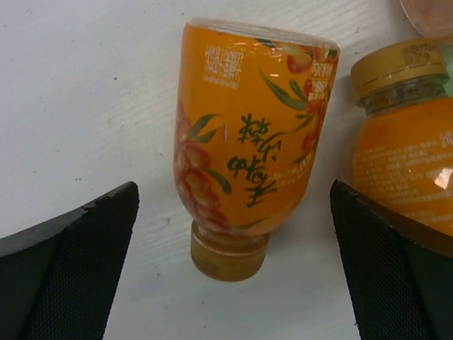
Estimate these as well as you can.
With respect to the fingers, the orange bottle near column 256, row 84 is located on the right.
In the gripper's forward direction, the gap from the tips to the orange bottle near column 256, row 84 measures 0.9 centimeters.
